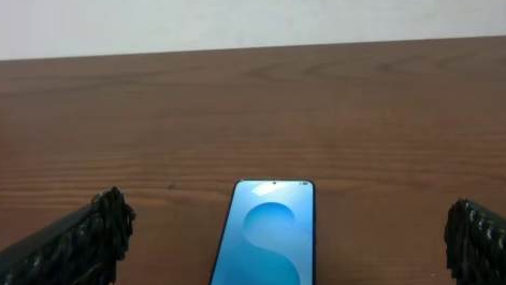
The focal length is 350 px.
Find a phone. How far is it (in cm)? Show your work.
Location: (266, 250)
Endpoints: (222, 233), (315, 233)
Apparent span = 315 - 222 = 93 px
Actual span ≈ 7.3 cm
Depth = focal length × actual span / apparent span = 350 × 7.3 / 93 = 27.5 cm
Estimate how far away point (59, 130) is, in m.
0.420
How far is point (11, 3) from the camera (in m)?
0.557
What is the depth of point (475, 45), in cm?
59.0
